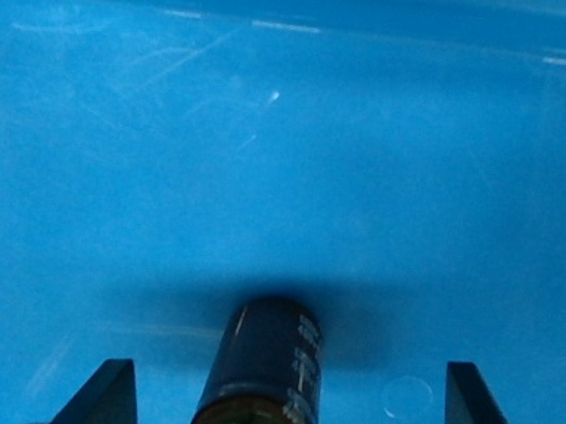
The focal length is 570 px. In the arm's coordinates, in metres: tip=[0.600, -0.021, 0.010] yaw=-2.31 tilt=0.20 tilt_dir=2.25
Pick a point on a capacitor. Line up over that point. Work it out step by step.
Capacitor: at (258, 399)
Going straight down, the gripper lands at: (290, 398)
Offset right in the image ≈ -0.003 m
Offset up in the image ≈ 0.024 m
Image right, in the arm's axes = (cos(yaw), sin(yaw)) = (cos(-2.31), sin(-2.31)) = (-0.674, -0.739)
Image up, in the arm's axes = (-sin(yaw), cos(yaw)) = (0.739, -0.674)
Move = offset right × image right + offset up × image up = -0.003 × (-0.674, -0.739) + 0.024 × (0.739, -0.674) = (0.020, -0.014) m
New position = tip + move = (0.600, -0.021) + (0.020, -0.014) = (0.620, -0.035) m
Distance to move = √(0.020² + (-0.014)²) = 0.024 m
Lined up already (within 0.02 m)? 0.024 ≥ 0.02, so no
